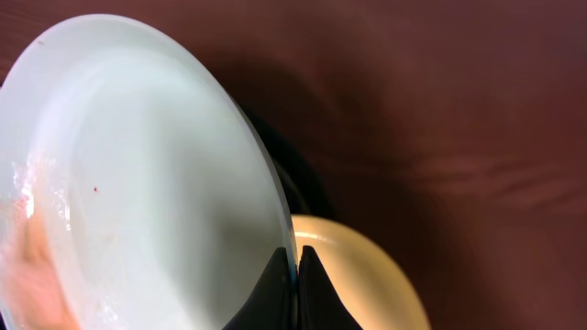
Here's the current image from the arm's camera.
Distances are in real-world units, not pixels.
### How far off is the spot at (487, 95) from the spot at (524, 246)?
About 16 centimeters

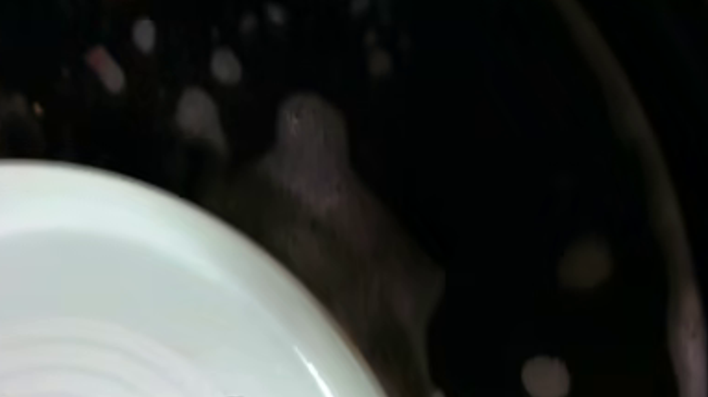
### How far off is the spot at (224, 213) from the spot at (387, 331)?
About 5 centimeters

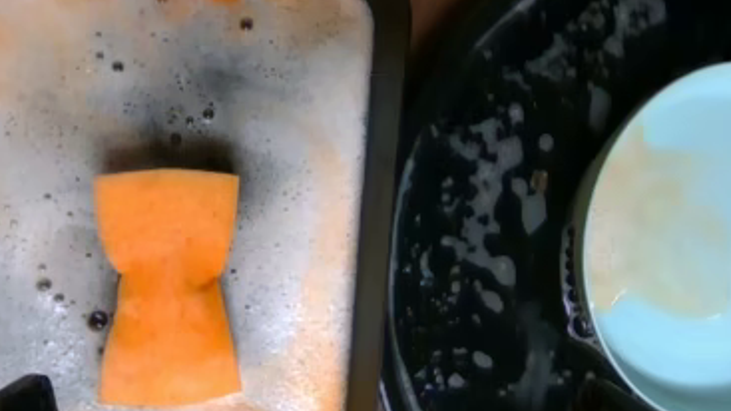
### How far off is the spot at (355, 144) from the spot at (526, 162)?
About 8 centimeters

